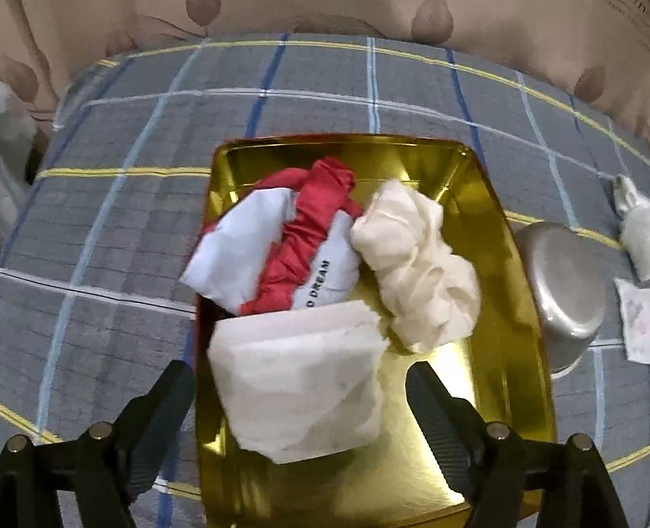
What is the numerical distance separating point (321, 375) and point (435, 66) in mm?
371

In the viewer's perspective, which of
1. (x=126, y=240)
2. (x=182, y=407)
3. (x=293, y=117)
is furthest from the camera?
(x=293, y=117)

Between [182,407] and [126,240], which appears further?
[126,240]

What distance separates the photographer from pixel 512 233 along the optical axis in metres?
0.17

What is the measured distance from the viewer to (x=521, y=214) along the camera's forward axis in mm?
244

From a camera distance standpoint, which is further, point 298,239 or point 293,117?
point 293,117

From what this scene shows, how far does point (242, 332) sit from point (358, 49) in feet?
1.16

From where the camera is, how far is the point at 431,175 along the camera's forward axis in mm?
228

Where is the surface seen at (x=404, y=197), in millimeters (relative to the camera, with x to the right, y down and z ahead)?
(46, -38, 179)

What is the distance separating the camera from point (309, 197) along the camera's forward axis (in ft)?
0.53

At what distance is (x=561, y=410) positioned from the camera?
0.570 feet

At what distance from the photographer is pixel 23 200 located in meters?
0.21

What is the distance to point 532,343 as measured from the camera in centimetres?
15.0

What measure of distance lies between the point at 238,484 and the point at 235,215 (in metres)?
0.14

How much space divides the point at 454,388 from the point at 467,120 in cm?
25.8

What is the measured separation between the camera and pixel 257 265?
147 millimetres

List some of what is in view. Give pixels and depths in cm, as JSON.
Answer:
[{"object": "white cloth", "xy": [298, 383], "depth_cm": 12.9}, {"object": "gold tray", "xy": [504, 383], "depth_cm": 17.1}]

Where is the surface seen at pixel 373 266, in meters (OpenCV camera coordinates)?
(0.027, 0.001, 0.175)
